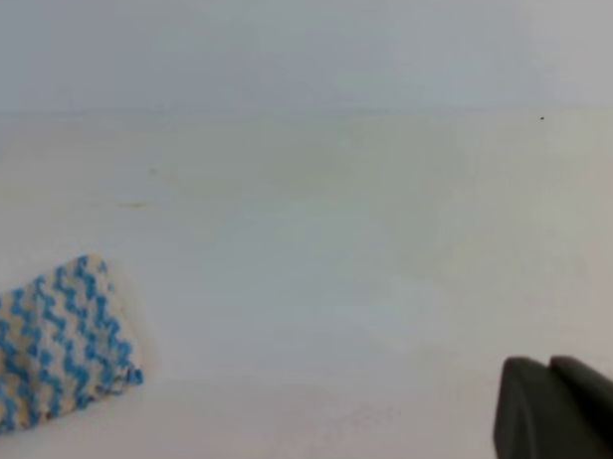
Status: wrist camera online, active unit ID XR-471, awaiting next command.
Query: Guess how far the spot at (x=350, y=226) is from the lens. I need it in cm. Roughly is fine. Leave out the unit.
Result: 44
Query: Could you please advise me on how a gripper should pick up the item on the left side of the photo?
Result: Pinch the fabric gently at a corner or raised fold and lift it slowly.
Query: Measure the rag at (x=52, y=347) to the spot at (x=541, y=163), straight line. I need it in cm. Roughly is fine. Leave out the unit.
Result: 41
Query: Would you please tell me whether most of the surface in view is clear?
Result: Yes, most of it is clear.
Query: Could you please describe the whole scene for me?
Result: The photo shows a mostly empty, pale surface with a few small marks on it. A blue and cream patterned piece of cloth lies at the left edge, and a dark shape, probably part of the gripper, shows in the lower right corner.
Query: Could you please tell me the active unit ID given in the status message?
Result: The active unit ID is XR-471.
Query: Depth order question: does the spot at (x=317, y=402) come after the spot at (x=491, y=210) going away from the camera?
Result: nope
